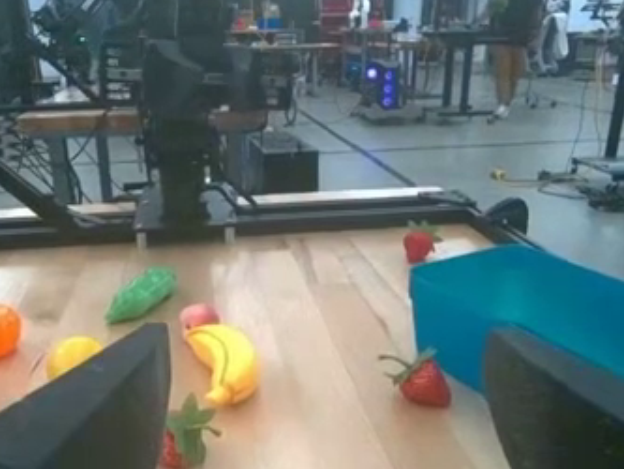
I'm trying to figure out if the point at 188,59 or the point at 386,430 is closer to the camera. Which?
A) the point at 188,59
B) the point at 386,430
B) the point at 386,430
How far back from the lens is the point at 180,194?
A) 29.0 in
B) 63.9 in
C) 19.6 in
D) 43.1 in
A) 29.0 in
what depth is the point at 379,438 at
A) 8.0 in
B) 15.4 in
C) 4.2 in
B) 15.4 in
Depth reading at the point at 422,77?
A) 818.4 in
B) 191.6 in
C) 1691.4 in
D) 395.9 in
B) 191.6 in
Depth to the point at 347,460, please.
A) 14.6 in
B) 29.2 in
A) 14.6 in
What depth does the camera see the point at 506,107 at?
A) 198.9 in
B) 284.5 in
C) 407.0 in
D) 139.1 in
A) 198.9 in
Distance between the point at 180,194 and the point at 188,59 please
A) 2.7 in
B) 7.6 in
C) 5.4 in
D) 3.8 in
B) 7.6 in
